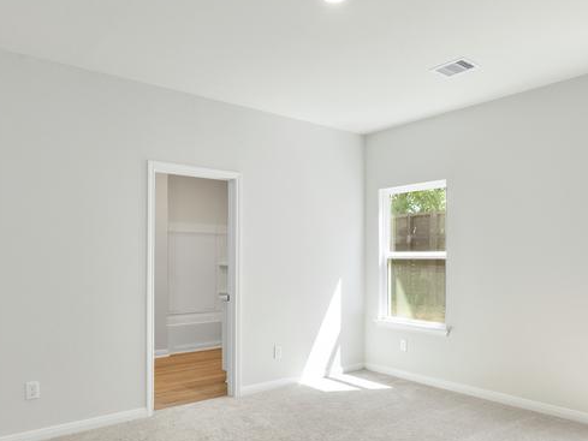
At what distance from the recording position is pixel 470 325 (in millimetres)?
4435

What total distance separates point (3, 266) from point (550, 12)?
3.71 meters

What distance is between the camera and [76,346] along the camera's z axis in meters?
3.58

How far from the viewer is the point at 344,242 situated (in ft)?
17.7

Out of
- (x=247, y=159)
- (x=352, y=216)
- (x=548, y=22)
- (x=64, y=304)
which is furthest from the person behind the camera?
(x=352, y=216)

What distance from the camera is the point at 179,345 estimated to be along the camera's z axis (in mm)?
6577

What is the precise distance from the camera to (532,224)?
160 inches

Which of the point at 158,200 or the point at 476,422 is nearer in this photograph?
the point at 476,422

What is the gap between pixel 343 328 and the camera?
5.30m

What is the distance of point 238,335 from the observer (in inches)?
175

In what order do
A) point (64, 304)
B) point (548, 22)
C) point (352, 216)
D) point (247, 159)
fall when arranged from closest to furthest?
1. point (548, 22)
2. point (64, 304)
3. point (247, 159)
4. point (352, 216)

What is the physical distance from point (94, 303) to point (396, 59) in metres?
2.80

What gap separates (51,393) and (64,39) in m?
2.37

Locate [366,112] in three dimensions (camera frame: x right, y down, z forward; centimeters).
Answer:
(69, -101, 482)

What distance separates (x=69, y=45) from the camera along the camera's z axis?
11.1ft

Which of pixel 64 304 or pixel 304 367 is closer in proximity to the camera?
pixel 64 304

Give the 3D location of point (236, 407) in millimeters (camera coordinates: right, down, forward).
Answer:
(-482, 1585, 4074)

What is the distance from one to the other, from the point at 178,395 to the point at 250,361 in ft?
2.37

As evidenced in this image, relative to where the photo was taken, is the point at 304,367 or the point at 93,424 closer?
the point at 93,424

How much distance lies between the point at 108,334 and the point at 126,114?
1691mm

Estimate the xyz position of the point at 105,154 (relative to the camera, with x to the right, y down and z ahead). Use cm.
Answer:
(-141, -48, 382)

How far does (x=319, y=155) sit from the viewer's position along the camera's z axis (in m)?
5.23

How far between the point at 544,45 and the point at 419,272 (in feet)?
7.96
